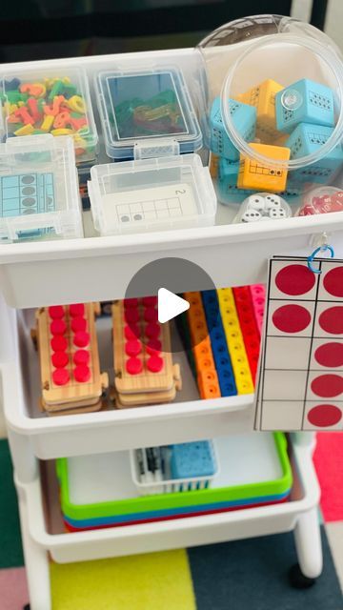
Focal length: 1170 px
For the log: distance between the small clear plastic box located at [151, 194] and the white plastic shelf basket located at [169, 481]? ~0.42 m
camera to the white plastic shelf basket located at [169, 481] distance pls ~1.48 m
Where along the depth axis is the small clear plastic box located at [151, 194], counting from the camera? ~1.23 m
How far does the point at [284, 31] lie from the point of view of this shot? ~1.34 m
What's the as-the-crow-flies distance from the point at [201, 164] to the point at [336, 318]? ~0.22 m
